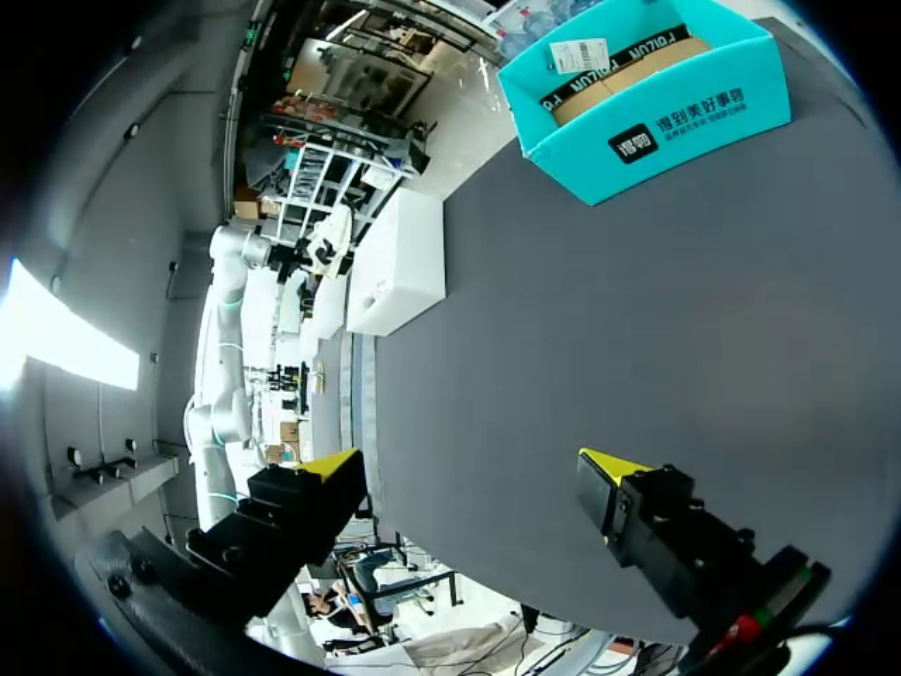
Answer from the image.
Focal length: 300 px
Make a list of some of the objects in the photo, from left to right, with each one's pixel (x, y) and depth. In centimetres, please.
- brown cardboard box: [245, 200]; 310.3 cm
- brown cardboard box: [269, 207]; 344.1 cm
- brown cardboard box: [289, 431]; 369.8 cm
- white metal rack: [309, 189]; 307.8 cm
- white box: [328, 304]; 157.3 cm
- black office chair: [344, 568]; 158.0 cm
- white box: [397, 275]; 62.3 cm

